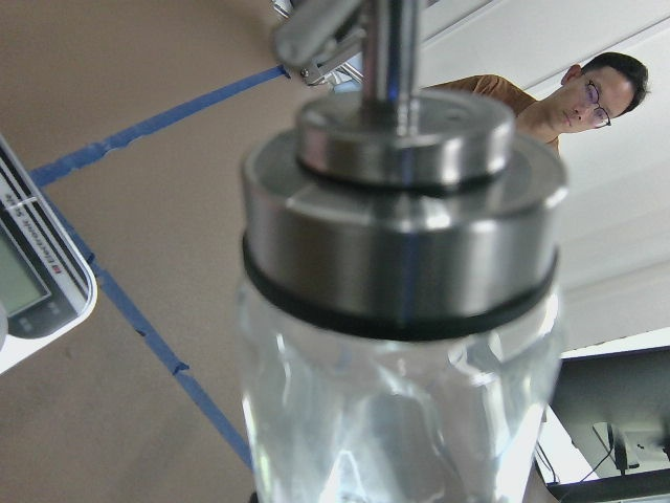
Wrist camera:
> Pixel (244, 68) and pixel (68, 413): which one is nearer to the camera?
pixel (68, 413)
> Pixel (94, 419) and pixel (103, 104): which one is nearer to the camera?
pixel (94, 419)
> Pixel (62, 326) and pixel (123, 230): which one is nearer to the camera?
pixel (62, 326)
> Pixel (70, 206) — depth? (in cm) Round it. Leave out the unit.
26
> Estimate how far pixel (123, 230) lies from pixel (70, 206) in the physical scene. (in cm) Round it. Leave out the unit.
3
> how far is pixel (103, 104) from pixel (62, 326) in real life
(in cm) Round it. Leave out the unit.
16
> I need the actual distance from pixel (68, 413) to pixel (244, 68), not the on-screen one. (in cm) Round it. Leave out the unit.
35
